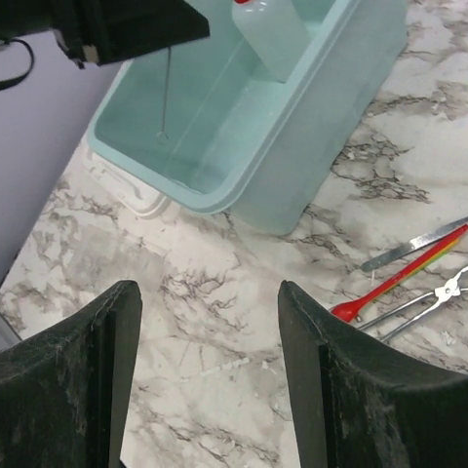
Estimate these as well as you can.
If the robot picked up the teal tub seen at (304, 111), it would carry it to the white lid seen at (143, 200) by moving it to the left in the frame.
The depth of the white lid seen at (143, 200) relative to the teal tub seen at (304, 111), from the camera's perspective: farther.
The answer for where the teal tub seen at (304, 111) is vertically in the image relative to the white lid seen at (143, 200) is up.
